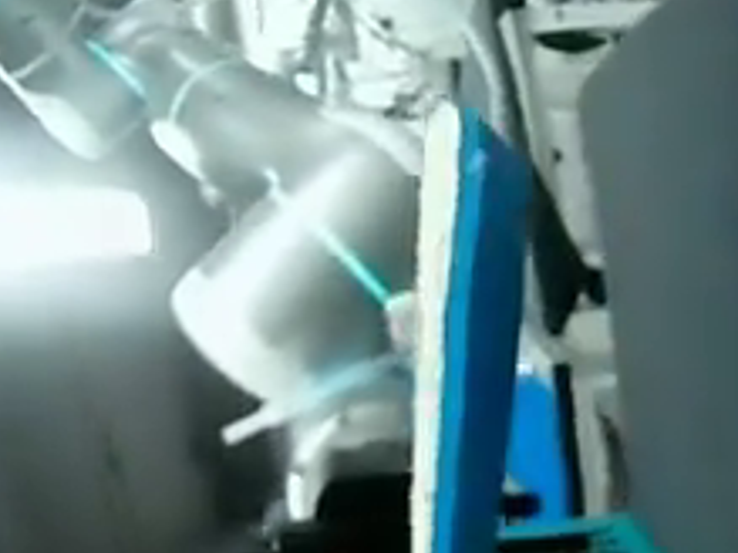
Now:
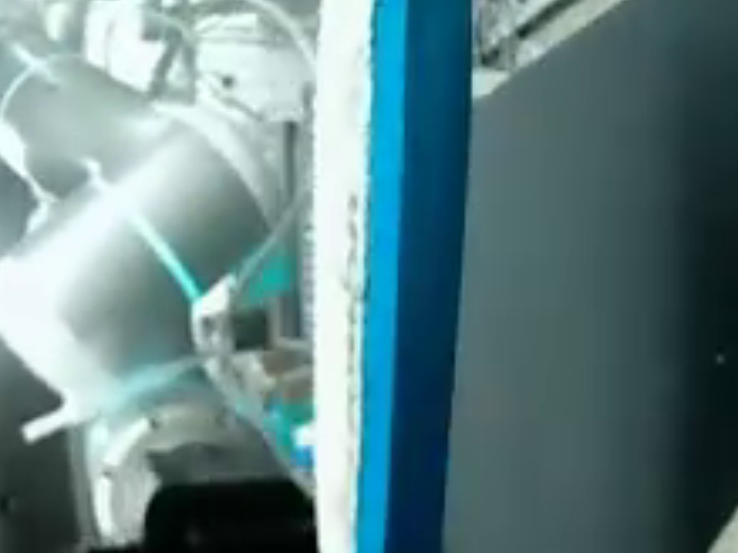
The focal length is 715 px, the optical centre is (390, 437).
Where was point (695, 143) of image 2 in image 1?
out of view
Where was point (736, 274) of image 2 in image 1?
out of view
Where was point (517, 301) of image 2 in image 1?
[673, 236]
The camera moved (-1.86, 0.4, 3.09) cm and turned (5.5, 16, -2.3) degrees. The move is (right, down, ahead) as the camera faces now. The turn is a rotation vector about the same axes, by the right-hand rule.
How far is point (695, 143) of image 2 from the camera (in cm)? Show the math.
In image 1: out of view, so can't triangulate
Depth ≈ 24.8 cm
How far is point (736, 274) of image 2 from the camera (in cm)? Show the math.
In image 1: out of view, so can't triangulate
Depth ≈ 23.8 cm
